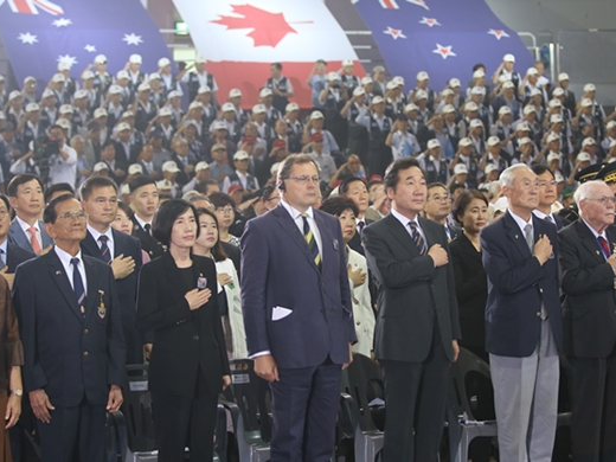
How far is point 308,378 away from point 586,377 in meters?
1.63

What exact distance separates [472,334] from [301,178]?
1699 mm

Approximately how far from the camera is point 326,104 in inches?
555

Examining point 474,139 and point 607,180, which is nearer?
point 607,180

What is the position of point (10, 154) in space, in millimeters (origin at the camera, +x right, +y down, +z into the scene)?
(-3711, -952, 11637)

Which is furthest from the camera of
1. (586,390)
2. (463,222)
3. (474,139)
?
(474,139)

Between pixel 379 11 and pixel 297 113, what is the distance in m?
4.42

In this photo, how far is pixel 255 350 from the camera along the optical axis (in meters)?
3.95

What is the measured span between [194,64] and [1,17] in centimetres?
313

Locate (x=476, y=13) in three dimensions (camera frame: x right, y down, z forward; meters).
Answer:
(3.18, -4.09, 17.57)

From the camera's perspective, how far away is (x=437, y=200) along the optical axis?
20.7 ft

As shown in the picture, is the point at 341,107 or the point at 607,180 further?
the point at 341,107

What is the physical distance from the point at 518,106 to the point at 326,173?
4601 millimetres

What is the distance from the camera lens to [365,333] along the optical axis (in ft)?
18.3

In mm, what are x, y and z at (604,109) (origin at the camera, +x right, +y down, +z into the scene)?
(5366, -2196, 16858)

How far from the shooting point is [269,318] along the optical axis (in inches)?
159

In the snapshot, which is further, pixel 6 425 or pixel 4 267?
pixel 4 267

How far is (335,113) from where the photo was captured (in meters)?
13.8

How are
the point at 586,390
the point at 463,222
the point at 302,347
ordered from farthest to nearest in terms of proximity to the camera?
the point at 463,222 → the point at 586,390 → the point at 302,347

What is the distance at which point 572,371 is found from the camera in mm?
4847

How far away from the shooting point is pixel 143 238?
6152 millimetres

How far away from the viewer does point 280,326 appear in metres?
3.99

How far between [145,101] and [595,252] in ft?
31.0
